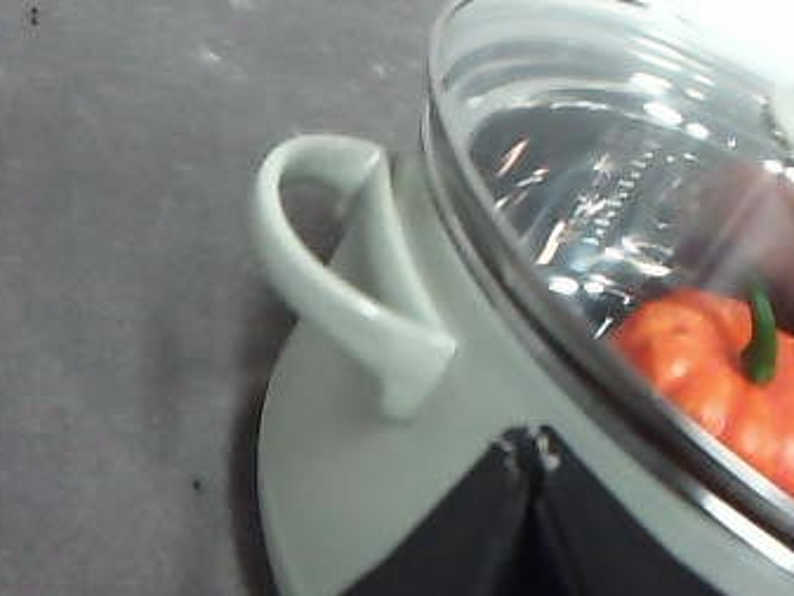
how far forward along the gripper's axis is the orange pumpkin @ x=776, y=404 relative to the finger tips
Reply in plain English.
The orange pumpkin @ x=776, y=404 is 14.8 cm ahead.
Test item: indicate whether the orange pumpkin @ x=776, y=404 is located left or right of the gripper. Reply in plain English.
Right, as far as I can tell.
